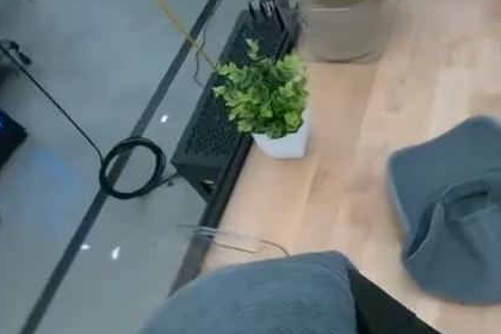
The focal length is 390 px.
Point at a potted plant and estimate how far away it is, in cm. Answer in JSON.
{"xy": [261, 91], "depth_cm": 45.3}
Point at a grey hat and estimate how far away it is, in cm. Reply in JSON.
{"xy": [492, 215], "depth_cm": 42.7}
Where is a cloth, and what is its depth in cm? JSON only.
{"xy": [294, 308], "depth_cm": 7.6}
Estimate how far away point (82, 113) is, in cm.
216.8
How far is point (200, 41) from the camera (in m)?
2.251
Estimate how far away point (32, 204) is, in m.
1.910
